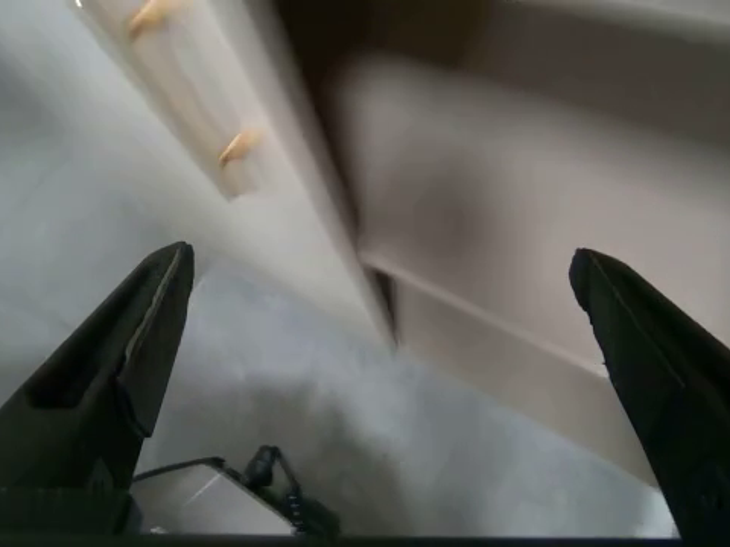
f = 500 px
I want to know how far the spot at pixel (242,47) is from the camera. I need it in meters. 0.219m, roughly.
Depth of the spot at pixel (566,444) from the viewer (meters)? 0.715m.
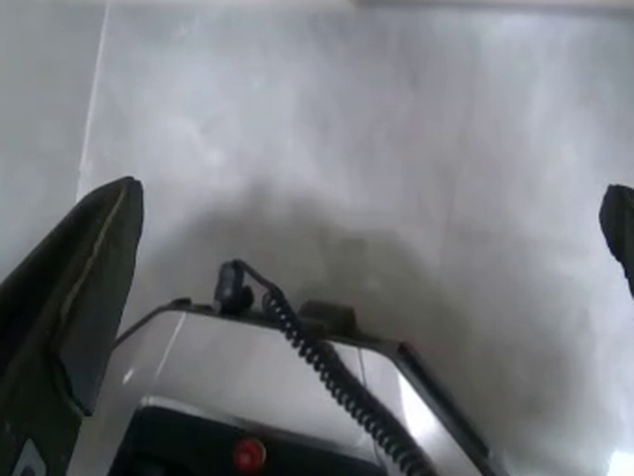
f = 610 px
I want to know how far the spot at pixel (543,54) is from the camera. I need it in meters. 0.695m, roughly.
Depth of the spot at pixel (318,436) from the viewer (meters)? 0.561m.
